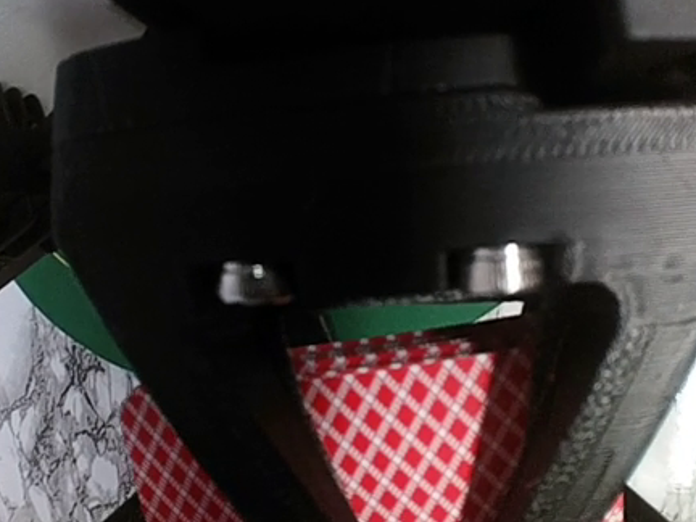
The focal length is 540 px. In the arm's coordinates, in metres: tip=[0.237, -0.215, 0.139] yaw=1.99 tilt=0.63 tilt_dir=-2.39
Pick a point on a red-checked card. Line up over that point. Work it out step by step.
Red-checked card: pixel (398, 453)
Where the gripper would land: (455, 386)
Gap right in the picture ≈ 0.011 m, ignoring height (the point only appears left of the landing spot because of the viewpoint)
Gap up in the picture ≈ 0.019 m, ignoring height (the point only appears below the landing spot because of the viewpoint)
Picture right, in the arm's axes = (cos(yaw), sin(yaw)) = (cos(1.99), sin(1.99)) = (-0.407, 0.913)
Picture up, in the arm's axes = (-sin(yaw), cos(yaw)) = (-0.913, -0.407)
Move = gap right * picture right + gap up * picture up = 0.011 * (-0.407, 0.913) + 0.019 * (-0.913, -0.407) = (-0.022, 0.002) m
Target = tip + move = (0.237, -0.215) + (-0.022, 0.002) = (0.215, -0.213) m
Distance to move = sqrt((-0.022)^2 + 0.002^2) = 0.022 m
Lined up before the move (within 0.02 m)? 0.022 >= 0.02, so no
